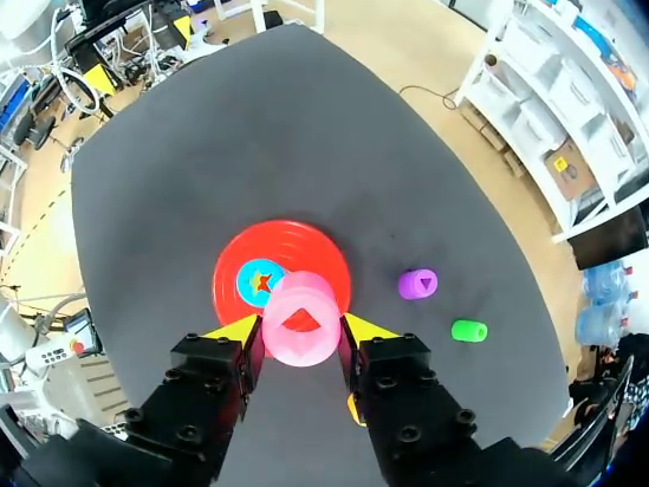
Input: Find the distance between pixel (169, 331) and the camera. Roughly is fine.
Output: 11 inches
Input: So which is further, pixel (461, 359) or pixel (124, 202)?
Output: Pixel (124, 202)
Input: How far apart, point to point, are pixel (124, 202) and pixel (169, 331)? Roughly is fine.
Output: 9 inches
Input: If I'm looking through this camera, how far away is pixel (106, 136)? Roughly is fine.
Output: 14 inches
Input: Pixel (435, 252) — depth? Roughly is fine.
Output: 13 inches
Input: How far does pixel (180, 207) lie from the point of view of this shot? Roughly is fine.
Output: 13 inches
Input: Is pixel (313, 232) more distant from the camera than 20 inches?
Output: No
